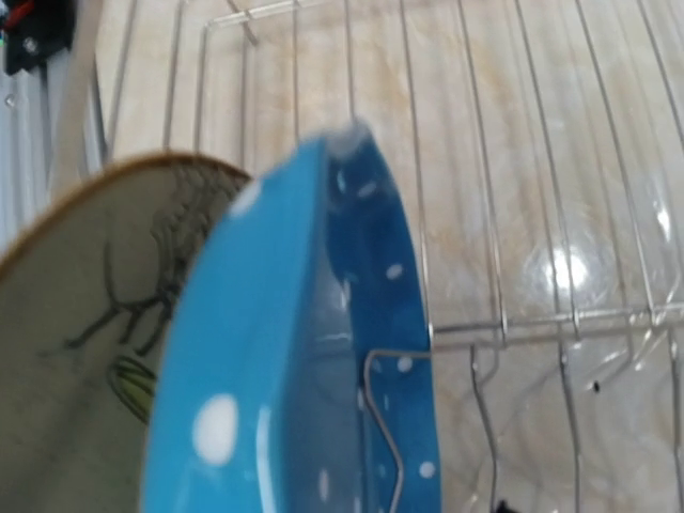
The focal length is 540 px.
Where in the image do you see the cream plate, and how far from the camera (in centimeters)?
(86, 310), 12.4 centimeters

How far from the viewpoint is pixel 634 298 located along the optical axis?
0.228 m

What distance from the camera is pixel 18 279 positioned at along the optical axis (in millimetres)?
102

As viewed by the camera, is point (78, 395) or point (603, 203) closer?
point (78, 395)

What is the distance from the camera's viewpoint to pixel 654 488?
206mm

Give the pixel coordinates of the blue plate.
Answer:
[321,374]

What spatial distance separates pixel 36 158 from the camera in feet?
1.182

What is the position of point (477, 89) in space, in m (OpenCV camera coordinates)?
(0.074, -0.088, 0.276)

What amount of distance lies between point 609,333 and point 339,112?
180 mm

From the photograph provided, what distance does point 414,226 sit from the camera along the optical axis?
269 millimetres

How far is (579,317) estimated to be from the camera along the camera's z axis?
0.767ft

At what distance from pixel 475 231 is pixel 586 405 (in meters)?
0.096

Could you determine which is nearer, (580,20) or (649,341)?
(649,341)

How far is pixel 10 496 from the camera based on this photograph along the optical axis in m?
0.101

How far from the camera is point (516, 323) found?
0.794 feet

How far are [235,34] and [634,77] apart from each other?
23.9cm

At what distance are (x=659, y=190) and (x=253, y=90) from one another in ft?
0.755

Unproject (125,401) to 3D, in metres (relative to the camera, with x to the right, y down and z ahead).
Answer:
(-0.056, 0.038, 0.136)

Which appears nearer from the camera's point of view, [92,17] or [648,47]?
[92,17]
